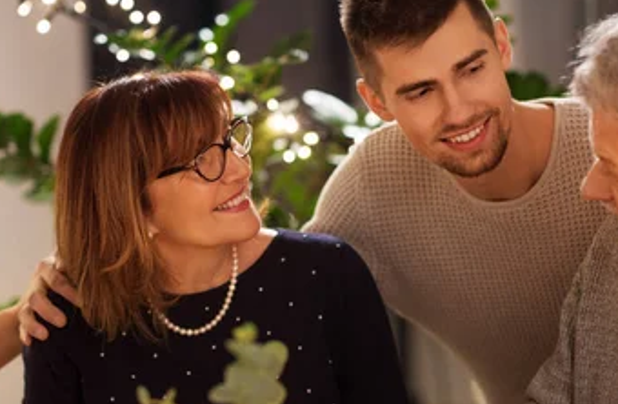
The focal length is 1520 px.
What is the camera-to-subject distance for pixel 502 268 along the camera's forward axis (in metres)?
2.82

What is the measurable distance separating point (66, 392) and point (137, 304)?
187mm

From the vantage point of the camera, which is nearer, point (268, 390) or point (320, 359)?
point (268, 390)

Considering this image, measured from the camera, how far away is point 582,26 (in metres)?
4.82

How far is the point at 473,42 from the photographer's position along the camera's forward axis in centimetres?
259

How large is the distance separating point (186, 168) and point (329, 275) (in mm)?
307

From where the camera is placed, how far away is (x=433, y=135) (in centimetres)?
263

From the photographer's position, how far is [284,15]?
223 inches

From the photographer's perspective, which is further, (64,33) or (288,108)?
(64,33)

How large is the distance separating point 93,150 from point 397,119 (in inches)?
22.0

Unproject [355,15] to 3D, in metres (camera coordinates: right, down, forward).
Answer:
(0.08, -0.33, 2.67)

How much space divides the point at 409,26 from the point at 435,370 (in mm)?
2267

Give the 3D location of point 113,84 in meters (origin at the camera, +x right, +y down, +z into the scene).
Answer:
(-0.32, -0.19, 2.47)

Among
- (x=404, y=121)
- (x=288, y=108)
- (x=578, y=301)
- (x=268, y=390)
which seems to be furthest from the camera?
(x=288, y=108)

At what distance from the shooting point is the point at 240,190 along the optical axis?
244 centimetres

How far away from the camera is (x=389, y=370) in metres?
2.51

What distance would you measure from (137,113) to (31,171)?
163 centimetres

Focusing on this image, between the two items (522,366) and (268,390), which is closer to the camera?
(268,390)

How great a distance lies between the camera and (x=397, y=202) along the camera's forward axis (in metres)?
2.89

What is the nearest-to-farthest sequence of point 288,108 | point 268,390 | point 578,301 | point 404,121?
point 268,390, point 578,301, point 404,121, point 288,108

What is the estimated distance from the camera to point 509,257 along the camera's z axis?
281 cm

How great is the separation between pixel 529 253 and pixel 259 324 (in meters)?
0.59

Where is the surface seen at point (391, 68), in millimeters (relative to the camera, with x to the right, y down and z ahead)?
(142, -230, 2614)
